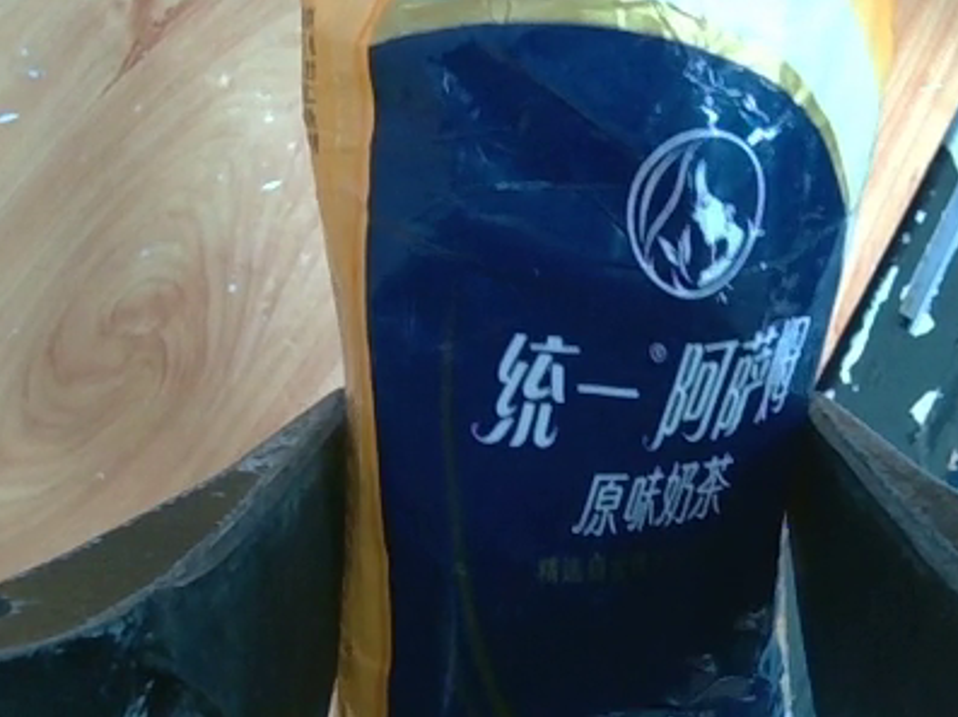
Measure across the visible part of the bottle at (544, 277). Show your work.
True span ~ 5.5 cm
Edges: (331, 277), (840, 277)
Span in the image = 840 - 331 = 509 px
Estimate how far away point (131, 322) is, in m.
0.222
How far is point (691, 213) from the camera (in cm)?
10.0
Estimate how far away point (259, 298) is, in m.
0.235
